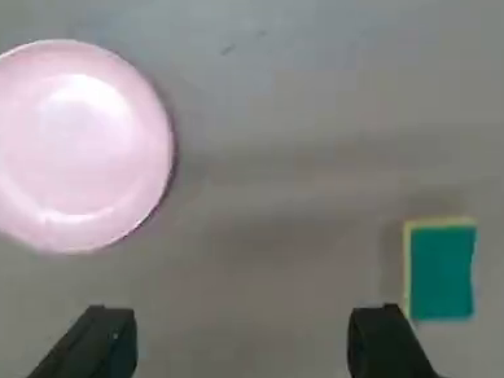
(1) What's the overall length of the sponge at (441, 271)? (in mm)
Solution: about 104 mm
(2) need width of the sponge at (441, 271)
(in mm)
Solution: about 70 mm
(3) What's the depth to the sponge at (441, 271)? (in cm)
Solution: about 49.6 cm
